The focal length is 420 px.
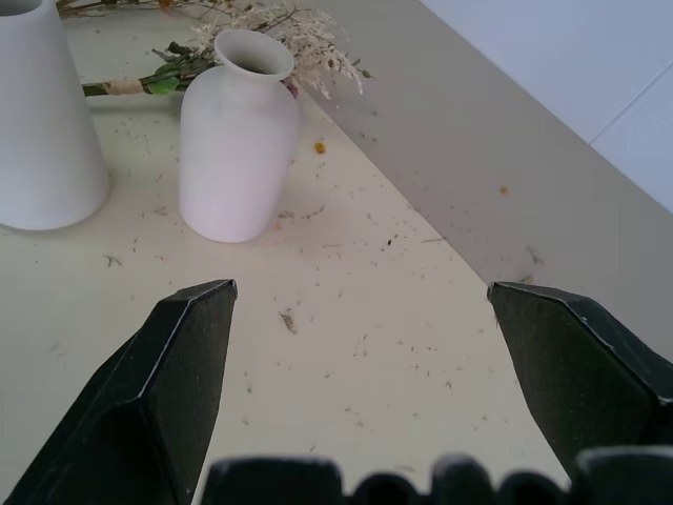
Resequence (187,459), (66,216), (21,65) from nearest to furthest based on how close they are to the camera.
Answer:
(187,459) → (21,65) → (66,216)

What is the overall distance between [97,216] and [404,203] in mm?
283

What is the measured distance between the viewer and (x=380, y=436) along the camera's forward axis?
0.921 feet

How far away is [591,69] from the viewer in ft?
1.921

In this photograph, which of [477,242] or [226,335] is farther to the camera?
[477,242]

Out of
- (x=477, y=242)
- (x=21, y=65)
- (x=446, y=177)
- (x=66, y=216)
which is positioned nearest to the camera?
(x=21, y=65)

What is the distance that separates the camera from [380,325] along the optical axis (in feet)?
1.099

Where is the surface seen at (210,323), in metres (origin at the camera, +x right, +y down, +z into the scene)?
(-0.025, 0.015, 0.085)

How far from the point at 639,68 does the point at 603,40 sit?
0.204 ft

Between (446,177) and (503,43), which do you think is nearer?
(446,177)

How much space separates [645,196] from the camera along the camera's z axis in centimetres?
59.9

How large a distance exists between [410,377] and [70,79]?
0.968 ft

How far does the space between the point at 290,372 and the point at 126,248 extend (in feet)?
0.483

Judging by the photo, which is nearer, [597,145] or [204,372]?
[204,372]

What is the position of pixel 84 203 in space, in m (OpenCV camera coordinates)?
(-0.170, -0.033, 0.284)

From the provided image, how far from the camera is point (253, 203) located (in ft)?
0.983

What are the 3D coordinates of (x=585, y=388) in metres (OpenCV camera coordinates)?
(0.043, 0.024, 0.070)

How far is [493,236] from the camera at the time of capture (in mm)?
453

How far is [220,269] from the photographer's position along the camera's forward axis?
0.315 m

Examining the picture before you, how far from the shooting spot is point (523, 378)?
90 mm

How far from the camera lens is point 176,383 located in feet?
0.219

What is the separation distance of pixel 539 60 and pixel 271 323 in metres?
0.595

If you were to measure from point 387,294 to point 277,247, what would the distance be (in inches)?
4.01
